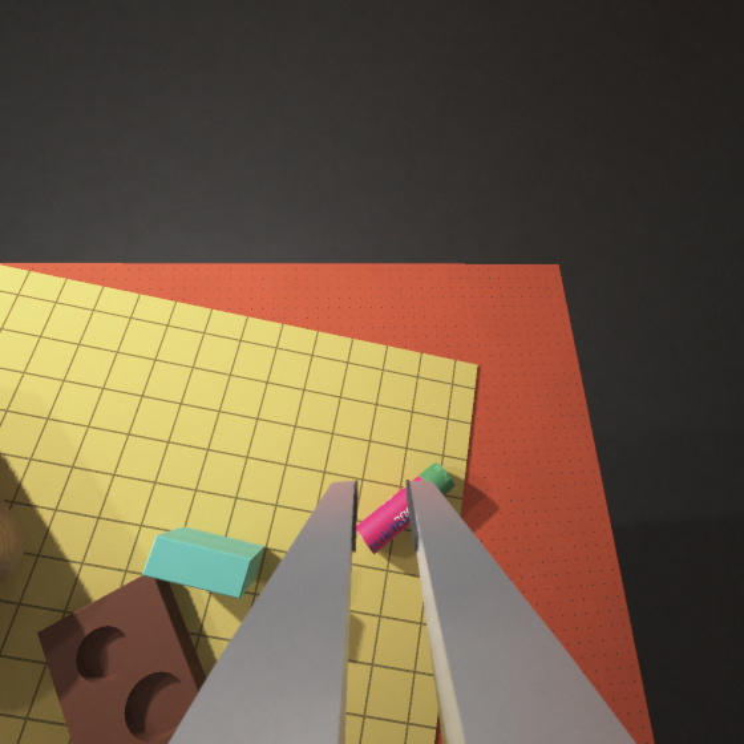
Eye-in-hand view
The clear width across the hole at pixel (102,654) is 2.8 cm.
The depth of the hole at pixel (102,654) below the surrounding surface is 0.7 cm.
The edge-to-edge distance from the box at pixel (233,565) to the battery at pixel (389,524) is 6.0 cm.
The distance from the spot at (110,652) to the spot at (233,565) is 9.7 cm.
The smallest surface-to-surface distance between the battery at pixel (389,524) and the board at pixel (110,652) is 11.8 cm.
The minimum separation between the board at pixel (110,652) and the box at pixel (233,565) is 0.7 cm.
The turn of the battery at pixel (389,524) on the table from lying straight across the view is 37 degrees.
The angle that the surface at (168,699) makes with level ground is 0 degrees.
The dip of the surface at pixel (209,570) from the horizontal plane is 0 degrees.
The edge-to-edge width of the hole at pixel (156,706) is 3.3 cm.
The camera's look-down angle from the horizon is 74 degrees.
